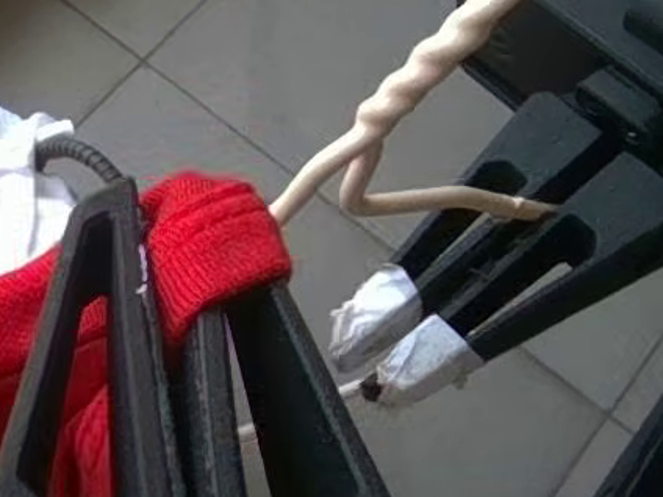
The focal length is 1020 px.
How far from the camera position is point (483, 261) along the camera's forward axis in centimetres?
22.9

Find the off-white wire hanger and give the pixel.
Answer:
(432,72)

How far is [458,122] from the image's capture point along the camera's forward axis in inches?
48.22

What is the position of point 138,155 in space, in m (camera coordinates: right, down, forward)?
(-0.204, -0.099, 1.069)

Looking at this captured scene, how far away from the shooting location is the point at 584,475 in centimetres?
109.2

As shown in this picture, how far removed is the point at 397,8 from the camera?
1.210 metres

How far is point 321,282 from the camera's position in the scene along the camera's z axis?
3.554ft

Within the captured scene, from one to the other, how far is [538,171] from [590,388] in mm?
930

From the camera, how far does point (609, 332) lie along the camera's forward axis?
1.153 meters

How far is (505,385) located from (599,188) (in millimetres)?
889

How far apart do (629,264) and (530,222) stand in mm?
21

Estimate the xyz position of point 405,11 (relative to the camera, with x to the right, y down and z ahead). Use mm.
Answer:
(76, -268, 1212)

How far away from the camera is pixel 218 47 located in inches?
44.64

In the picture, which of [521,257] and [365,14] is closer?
[521,257]

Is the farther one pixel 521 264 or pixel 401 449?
pixel 401 449

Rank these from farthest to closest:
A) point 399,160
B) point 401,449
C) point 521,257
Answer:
point 399,160 > point 401,449 > point 521,257

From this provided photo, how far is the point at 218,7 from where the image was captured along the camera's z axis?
45.31 inches

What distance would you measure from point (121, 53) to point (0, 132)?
1.534 ft
